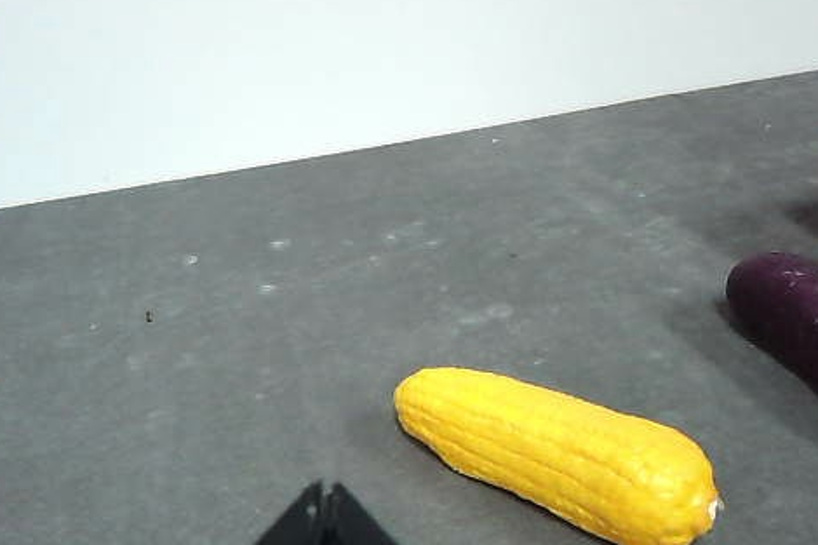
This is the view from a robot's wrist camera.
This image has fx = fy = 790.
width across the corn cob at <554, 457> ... 4.3 centimeters
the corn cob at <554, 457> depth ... 28.7 centimeters
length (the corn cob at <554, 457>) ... 13.5 centimeters
